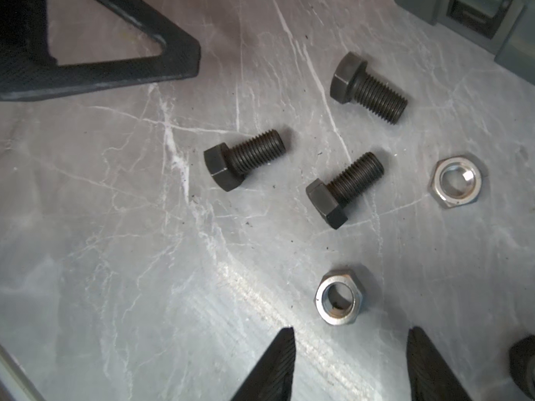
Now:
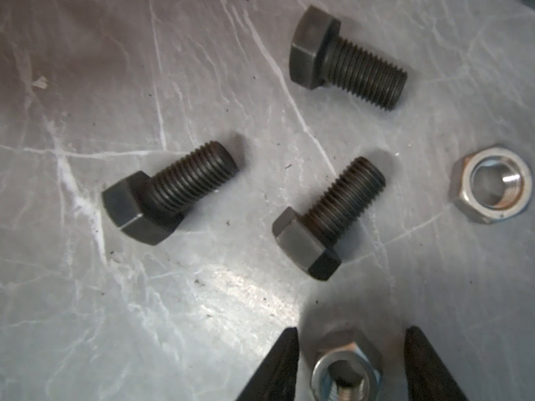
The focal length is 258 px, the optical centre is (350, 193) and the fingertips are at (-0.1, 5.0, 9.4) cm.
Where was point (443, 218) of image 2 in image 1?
[422, 202]
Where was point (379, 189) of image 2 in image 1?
[379, 175]
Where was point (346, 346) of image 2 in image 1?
[342, 276]
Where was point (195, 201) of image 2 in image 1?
[255, 168]
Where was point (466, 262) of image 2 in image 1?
[434, 235]
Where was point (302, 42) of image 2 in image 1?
[341, 74]
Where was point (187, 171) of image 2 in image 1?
[256, 146]
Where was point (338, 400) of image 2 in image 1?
[333, 312]
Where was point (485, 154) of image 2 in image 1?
[452, 160]
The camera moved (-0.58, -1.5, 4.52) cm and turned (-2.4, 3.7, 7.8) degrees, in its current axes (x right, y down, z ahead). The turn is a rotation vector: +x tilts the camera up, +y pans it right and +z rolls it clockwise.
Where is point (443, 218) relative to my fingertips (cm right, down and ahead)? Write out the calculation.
In image 1: (422, 202)
Lens distortion: small
Corrected for the turn = (422, 202) rotated by (2.4, -3.7, -7.8) degrees = (404, 183)
Shift in x = 404 − 443 = -39 px
Pixels from centre = 404 − 350 = 54 px
Depth = (focal length × move right − pixels from centre × move ahead) ÷ shift = (258 × (-0.58) − 54 × 4.52) ÷ (-39) = (-149.64 − 244.08) ÷ (-39) = -393.72 ÷ (-39) = 10.1 cm
Right of the camera = (x − centre x) × depth ÷ focal length = (443 − 350) × 10.1 ÷ 258 = 3.6 cm
Down from the camera = (y − centre y) × depth ÷ focal length = (218 − 193) × 10.1 ÷ 258 = 1.0 cm
From the fingertips = (right, down, depth) − fingertips = (3.6, 1.0, 10.1) − (-0.1, 5.0, 9.4) = (3.7, -4.0, 0.7) cm
Would the fingertips close on that exact spot? no
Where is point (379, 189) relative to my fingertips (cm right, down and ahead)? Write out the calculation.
In image 1: (379, 175)
Lens distortion: small
Corrected for the turn = (379, 175) rotated by (2.4, -3.7, -7.8) degrees = (359, 162)
Shift in y = 162 − 189 = -27 px
Pixels from centre = 162 − 193 = -31 px
Depth = (focal length × move down − pixels from centre × move ahead) ÷ shift = (258 × (-1.5) − (-31) × 4.52) ÷ (-27) = (-387 − (-140.12)) ÷ (-27) = -246.88 ÷ (-27) = 9.1 cm
Right of the camera = (x − centre x) × depth ÷ focal length = (379 − 350) × 9.1 ÷ 258 = 1.0 cm
Down from the camera = (y − centre y) × depth ÷ focal length = (189 − 193) × 9.1 ÷ 258 = -0.1 cm
From the fingertips = (right, down, depth) − fingertips = (1.0, -0.1, 9.1) − (-0.1, 5.0, 9.4) = (1.1, -5.1, -0.3) cm
Would the fingertips close on that exact spot? no
